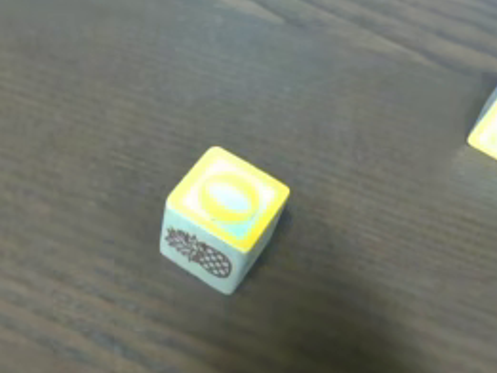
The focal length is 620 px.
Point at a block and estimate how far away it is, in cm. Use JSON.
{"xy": [227, 198], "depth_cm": 19.2}
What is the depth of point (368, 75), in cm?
27.1
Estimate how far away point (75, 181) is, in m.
0.227
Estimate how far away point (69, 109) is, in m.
0.243
